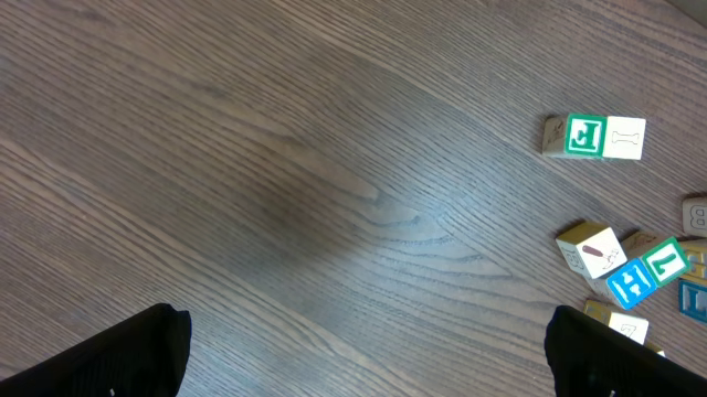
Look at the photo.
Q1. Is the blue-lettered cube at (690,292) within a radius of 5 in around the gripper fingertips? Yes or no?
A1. No

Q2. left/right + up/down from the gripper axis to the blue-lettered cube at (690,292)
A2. 10.7 in right, 4.8 in down

